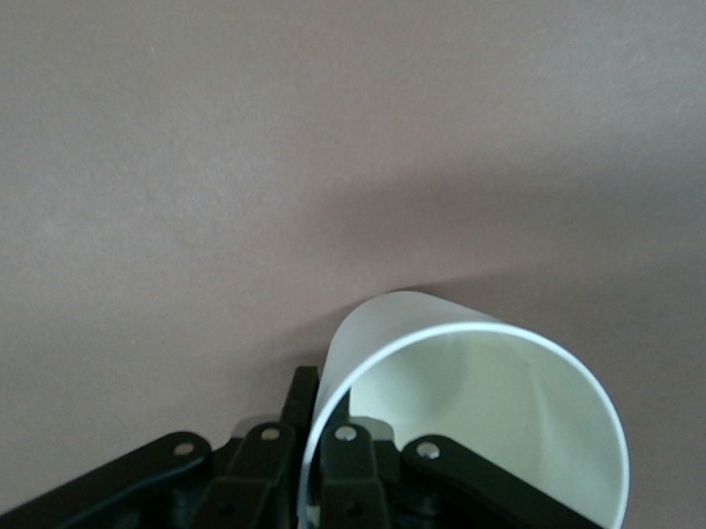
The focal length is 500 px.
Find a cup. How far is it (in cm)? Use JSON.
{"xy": [426, 363], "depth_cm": 19.6}
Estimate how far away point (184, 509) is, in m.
0.11
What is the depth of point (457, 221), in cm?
19.1
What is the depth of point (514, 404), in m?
0.17
